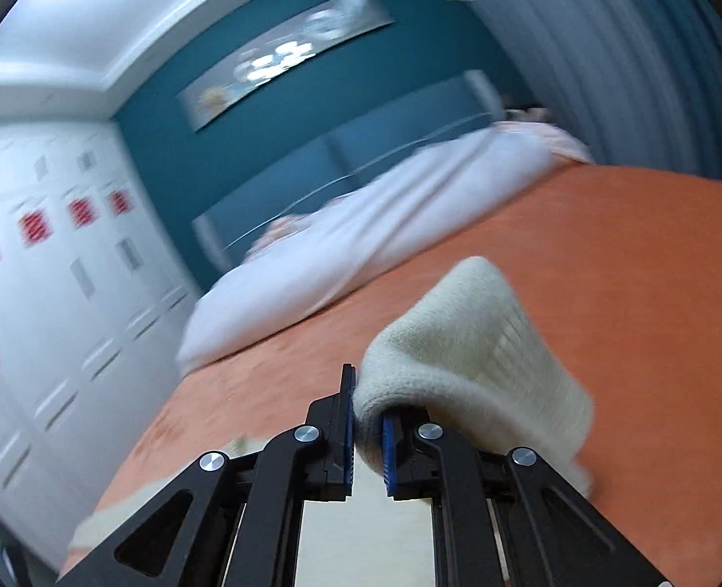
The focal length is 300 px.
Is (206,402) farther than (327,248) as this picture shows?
No

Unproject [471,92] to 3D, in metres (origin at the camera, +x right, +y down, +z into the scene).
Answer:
(0.648, -1.190, 1.448)

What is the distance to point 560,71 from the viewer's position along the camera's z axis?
3.535 ft

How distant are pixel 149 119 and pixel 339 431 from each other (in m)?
2.600

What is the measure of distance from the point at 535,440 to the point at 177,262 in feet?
7.780

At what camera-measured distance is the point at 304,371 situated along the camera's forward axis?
22.26 inches

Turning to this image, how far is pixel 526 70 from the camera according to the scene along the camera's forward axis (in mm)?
1368

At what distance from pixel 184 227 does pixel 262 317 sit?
1406mm

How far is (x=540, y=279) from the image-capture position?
16.37 inches

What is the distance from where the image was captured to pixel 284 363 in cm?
63.9

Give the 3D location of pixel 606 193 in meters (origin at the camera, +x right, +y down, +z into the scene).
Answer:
(0.569, -0.235, 0.514)

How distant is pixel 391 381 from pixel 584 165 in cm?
107.5

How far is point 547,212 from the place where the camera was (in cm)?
60.0

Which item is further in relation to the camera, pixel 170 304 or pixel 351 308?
pixel 170 304

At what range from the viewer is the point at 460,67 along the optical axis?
1447 millimetres

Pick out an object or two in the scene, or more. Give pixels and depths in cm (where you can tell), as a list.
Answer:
- blanket [631, 263]
- headboard [370, 145]: 157.2 cm
- duvet [360, 233]: 87.5 cm

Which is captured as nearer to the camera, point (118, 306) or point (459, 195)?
point (459, 195)

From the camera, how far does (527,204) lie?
2.338 feet
